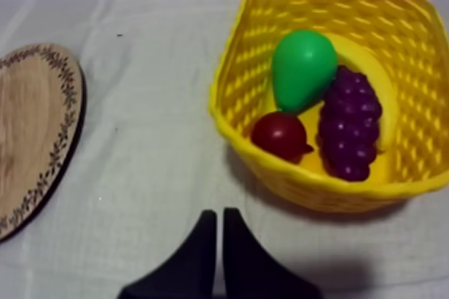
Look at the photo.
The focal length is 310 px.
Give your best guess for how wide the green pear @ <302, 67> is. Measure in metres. Close to 0.060 metres.
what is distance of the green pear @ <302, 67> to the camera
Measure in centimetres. Looks like 26.2 centimetres.
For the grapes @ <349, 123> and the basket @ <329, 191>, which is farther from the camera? The grapes is the farther one.
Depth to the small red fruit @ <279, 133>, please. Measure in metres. 0.246 metres.
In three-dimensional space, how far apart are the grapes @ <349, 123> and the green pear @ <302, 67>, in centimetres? Approximately 6.7 centimetres.
